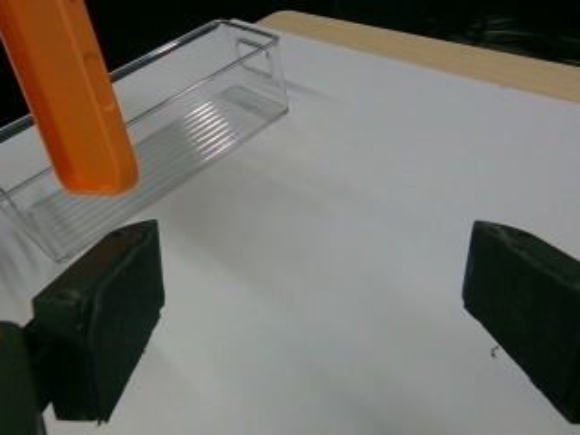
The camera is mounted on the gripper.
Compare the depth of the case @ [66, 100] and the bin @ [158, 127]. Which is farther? bin
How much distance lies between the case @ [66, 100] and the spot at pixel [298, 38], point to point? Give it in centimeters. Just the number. 37.0
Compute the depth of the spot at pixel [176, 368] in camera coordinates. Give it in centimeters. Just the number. 22.6
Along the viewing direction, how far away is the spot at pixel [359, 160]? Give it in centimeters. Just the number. 32.4
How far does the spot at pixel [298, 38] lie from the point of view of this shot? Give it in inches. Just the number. 19.8
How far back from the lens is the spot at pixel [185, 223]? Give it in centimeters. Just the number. 30.6
